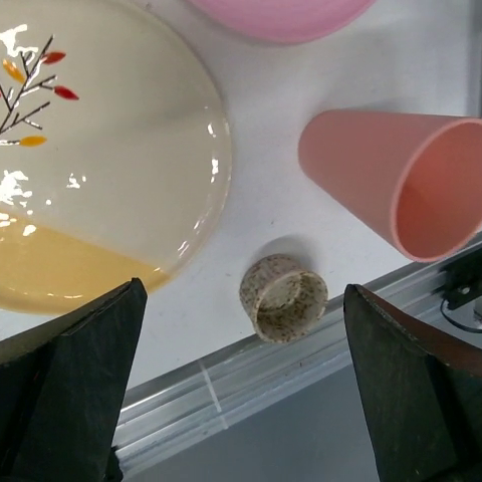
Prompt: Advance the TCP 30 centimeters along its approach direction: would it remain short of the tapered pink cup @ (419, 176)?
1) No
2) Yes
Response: 1)

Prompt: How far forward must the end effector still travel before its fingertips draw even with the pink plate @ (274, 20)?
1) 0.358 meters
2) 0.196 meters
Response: 2)

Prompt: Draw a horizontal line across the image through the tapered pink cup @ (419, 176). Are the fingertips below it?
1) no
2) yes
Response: 2)

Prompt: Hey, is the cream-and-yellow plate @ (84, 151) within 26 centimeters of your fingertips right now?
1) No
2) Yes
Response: 2)

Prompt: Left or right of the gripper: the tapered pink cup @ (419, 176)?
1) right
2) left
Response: 1)

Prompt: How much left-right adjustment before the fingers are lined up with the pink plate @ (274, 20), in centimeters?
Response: 1.4 centimeters right

